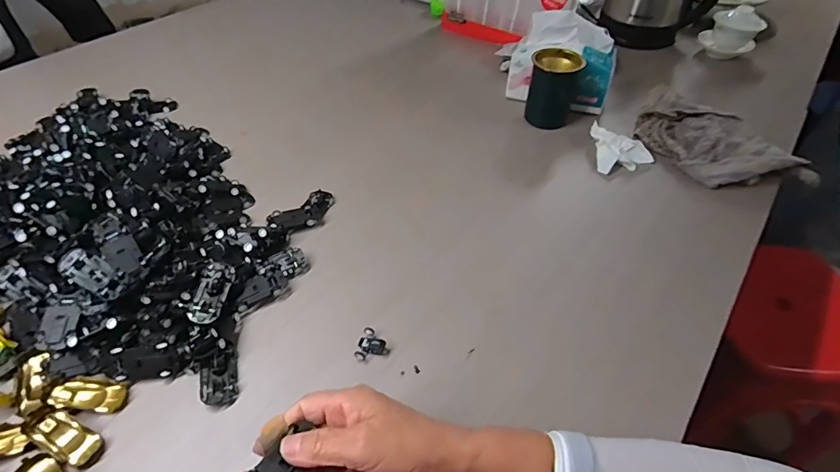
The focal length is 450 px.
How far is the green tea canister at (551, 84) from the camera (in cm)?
70.4
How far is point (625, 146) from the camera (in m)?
0.65
